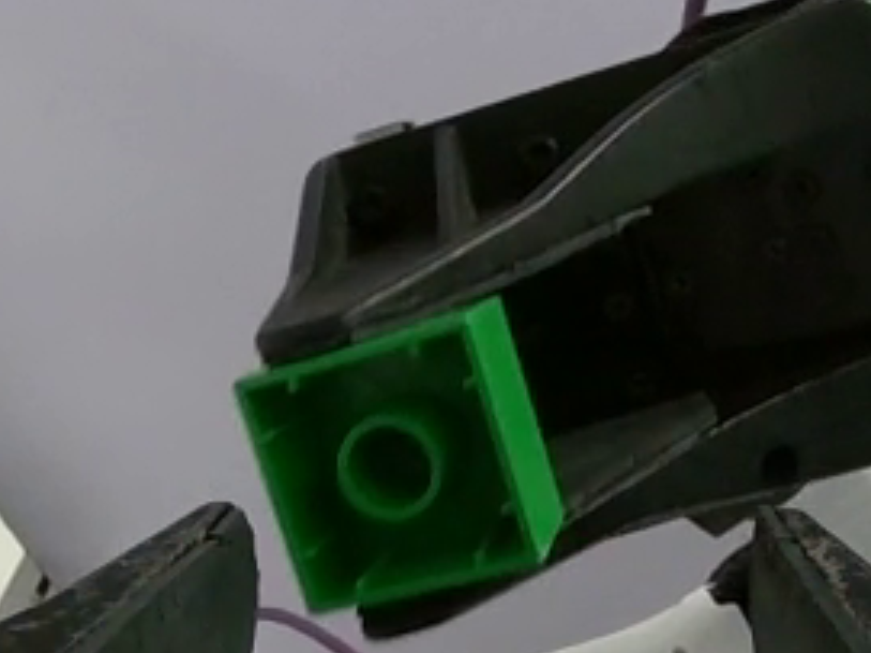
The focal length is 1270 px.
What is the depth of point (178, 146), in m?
0.710
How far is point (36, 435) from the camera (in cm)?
74.3
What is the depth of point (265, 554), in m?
0.803
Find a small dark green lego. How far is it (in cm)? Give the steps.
Location: (400, 455)
Opposite edges: (366, 341), (444, 587)
Span in the image = sqrt((444 - 366)^2 + (587 - 341)^2) = 258 px
True span: about 3.2 cm
Depth = focal length * true span / span in the image = 1270 * 3.2 / 258 = 15.8 cm
